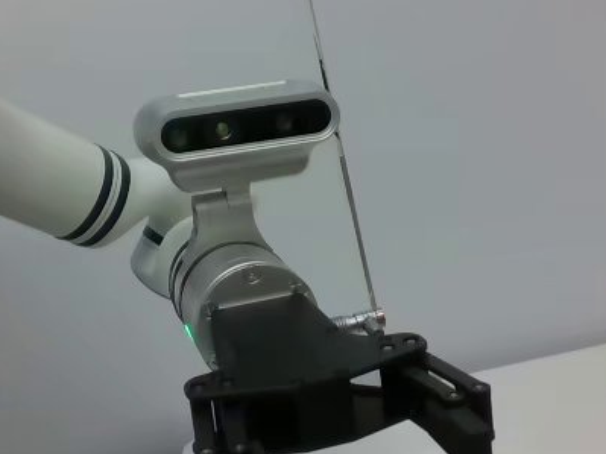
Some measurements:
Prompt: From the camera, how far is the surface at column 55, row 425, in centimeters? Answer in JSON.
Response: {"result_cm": 82.9}

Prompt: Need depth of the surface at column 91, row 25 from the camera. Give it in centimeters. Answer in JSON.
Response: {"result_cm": 80.3}

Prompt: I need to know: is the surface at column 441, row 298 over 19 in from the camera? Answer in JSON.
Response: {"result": true}

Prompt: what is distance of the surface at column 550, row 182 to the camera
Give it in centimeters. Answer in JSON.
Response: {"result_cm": 85.0}

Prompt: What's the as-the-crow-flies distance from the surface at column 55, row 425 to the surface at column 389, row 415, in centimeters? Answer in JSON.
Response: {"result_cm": 53.9}

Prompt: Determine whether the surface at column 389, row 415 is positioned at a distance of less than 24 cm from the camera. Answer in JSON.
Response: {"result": false}

